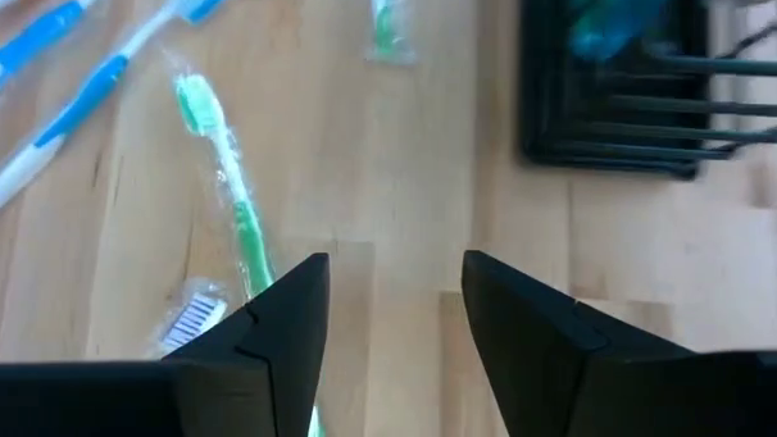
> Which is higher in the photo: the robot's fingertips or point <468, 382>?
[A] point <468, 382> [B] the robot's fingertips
[B] the robot's fingertips
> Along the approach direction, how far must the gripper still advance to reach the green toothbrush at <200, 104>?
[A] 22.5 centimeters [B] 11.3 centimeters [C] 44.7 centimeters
[B] 11.3 centimeters
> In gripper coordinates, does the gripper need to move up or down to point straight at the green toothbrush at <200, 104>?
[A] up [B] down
[A] up
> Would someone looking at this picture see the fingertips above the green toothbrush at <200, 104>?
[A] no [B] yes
[A] no
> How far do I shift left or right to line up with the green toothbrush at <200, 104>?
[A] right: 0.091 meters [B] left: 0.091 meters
[B] left: 0.091 meters
